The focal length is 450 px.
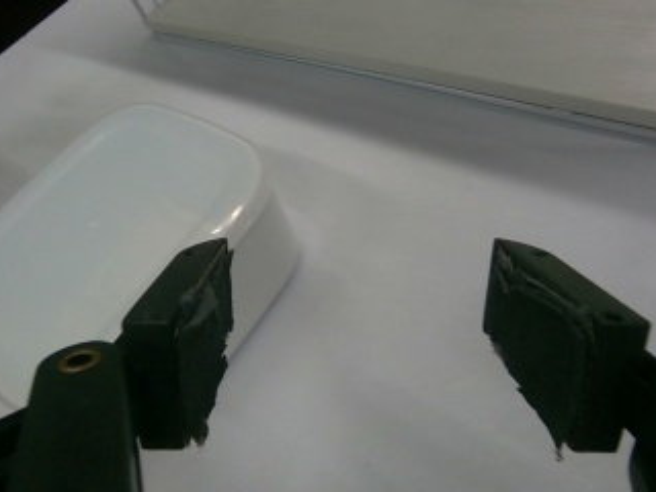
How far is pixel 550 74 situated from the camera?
0.741 feet

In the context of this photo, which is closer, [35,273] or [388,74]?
[35,273]

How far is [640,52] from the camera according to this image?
218 mm

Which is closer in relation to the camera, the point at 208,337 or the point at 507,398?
the point at 208,337

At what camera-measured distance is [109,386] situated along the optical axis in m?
0.060

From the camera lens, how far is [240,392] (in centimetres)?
19.4

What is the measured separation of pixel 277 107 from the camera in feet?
0.944

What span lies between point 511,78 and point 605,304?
0.193m

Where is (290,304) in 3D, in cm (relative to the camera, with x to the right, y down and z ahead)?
(-1.8, 2.8, 21.1)

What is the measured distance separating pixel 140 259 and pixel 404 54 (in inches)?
7.61

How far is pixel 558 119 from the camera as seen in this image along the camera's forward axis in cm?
22.7

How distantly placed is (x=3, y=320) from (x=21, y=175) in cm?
20.3

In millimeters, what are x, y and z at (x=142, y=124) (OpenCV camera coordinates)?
(-85, -56, 203)

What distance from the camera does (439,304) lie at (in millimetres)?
193

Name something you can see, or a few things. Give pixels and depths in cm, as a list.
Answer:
- container (103, 236): 17.2 cm

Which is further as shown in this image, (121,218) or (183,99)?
(183,99)

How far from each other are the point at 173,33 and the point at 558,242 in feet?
1.102

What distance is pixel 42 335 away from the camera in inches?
6.08
